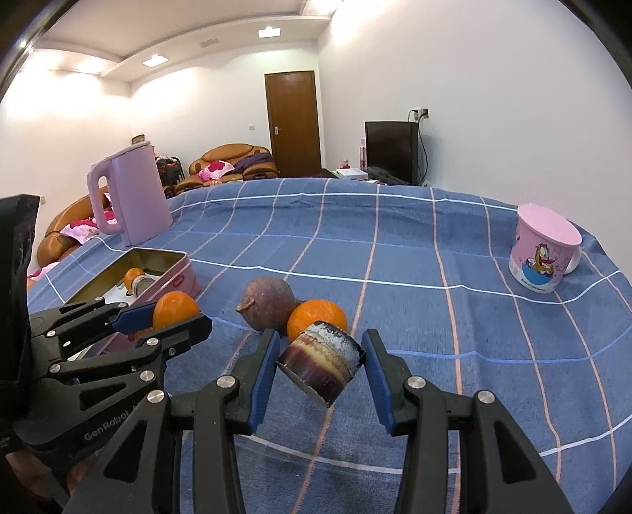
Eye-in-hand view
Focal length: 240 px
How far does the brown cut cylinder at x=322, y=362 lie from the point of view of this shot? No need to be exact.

Close to 4 inches.

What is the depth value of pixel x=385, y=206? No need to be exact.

Approximately 14 inches.

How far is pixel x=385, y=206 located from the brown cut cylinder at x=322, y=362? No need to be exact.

I'd say 12 inches.

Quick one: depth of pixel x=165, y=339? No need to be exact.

That's 4 inches.

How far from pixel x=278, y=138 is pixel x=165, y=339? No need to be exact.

176 inches

